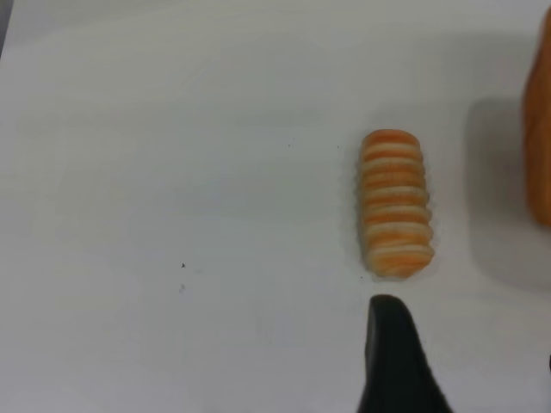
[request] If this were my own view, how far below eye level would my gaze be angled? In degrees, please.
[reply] 66
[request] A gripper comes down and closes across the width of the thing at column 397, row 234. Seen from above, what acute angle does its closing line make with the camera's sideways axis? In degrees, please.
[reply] 3
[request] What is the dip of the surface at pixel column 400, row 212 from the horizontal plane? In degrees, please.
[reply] 5
